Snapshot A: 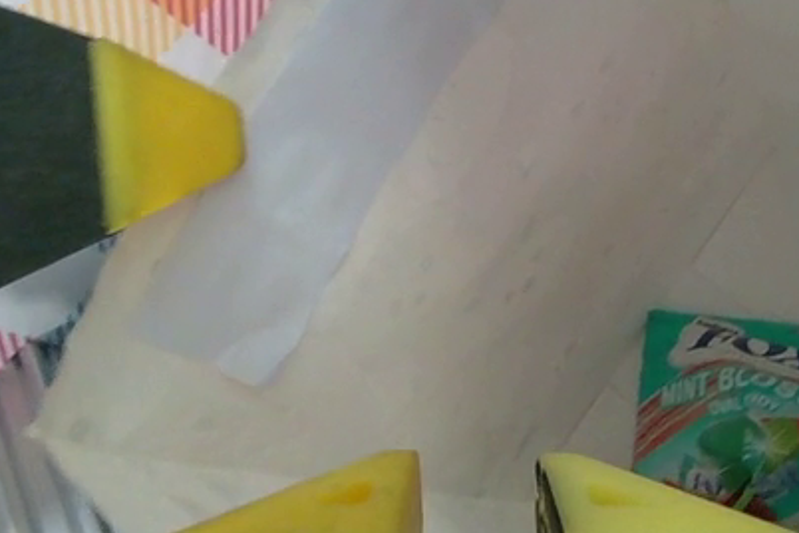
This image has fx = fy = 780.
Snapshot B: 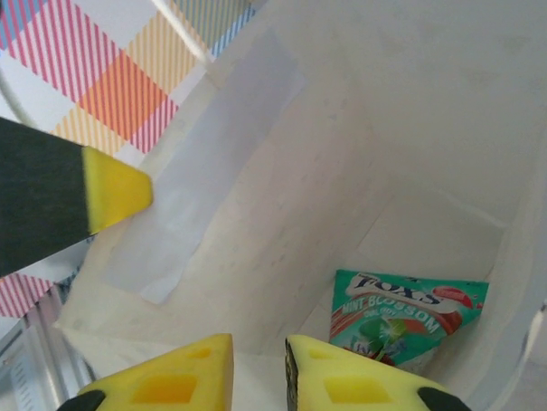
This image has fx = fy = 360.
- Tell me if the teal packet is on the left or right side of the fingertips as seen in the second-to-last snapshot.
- Right.
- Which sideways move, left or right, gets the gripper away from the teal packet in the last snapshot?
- Left.
